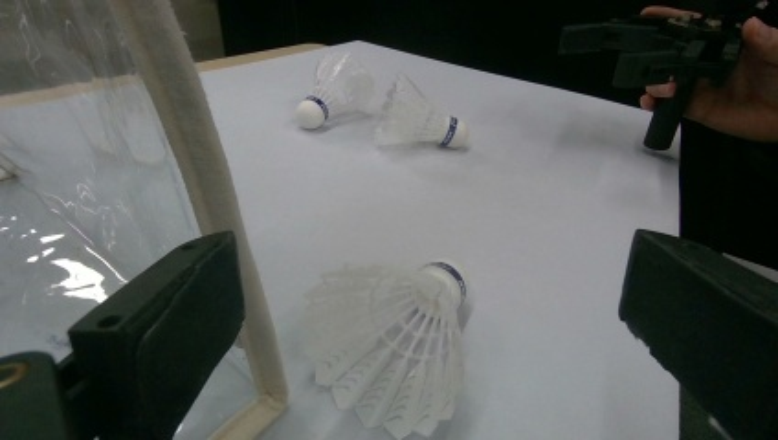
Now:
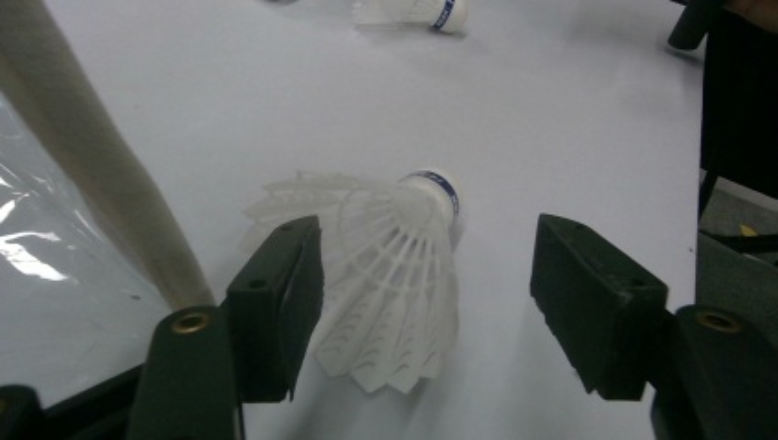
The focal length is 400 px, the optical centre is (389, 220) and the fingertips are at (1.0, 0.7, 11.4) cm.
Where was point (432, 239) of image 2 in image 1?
[444, 316]
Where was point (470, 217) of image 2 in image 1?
[477, 297]
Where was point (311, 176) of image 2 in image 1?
[352, 267]
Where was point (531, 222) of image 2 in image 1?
[532, 300]
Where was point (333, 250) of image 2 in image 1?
[366, 326]
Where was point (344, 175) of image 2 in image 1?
[376, 265]
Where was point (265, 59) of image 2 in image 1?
[306, 176]
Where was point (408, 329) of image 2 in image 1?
[428, 387]
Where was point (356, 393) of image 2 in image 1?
out of view
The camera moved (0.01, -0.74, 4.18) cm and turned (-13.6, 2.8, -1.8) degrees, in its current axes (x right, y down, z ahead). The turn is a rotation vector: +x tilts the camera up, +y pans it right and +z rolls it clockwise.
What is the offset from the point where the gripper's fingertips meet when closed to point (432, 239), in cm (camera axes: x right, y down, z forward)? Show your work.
Match in image 1: (444, 316)
Lens distortion: small
Without the rotation = (444, 316) rotated by (13.6, -2.8, 1.8) degrees = (421, 220)
Shift in y = 220 - 239 = -19 px
Pixels from centre = 220 - 220 = 0 px
Depth = (focal length * move down - pixels from centre * move ahead) / shift = (400 * (-0.74) - 0 * 4.18) / (-19) = (-296 - 0) / (-19) = -296 / (-19) = 15.6 cm
Right of the camera = (x - centre x) * depth / focal length = (432 - 389) * 15.6 / 400 = 1.7 cm
Down from the camera = (y - centre y) * depth / focal length = (239 - 220) * 15.6 / 400 = 0.7 cm
From the fingertips = (right, down, depth) - fingertips = (1.7, 0.7, 15.6) - (1.0, 0.7, 11.4) = (0.7, 0.0, 4.2) cm
Is that point where the fingertips would close? no
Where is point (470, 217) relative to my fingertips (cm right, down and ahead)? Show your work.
Match in image 1: (477, 297)
Lens distortion: small
Without the rotation = (477, 297) rotated by (13.6, -2.8, 1.8) degrees = (454, 203)
Shift in x = 454 - 470 = -16 px
Pixels from centre = 454 - 389 = 65 px
Depth = (focal length * move right - pixels from centre * move ahead) / shift = (400 * 0.01 - 65 * 4.18) / (-16) = (4 - 271.7) / (-16) = -267.7 / (-16) = 16.7 cm
Right of the camera = (x - centre x) * depth / focal length = (470 - 389) * 16.7 / 400 = 3.4 cm
Down from the camera = (y - centre y) * depth / focal length = (217 - 220) * 16.7 / 400 = -0.1 cm
From the fingertips = (right, down, depth) - fingertips = (3.4, -0.1, 16.7) - (1.0, 0.7, 11.4) = (2.4, -0.8, 5.3) cm
Is that point where the fingertips would close? no
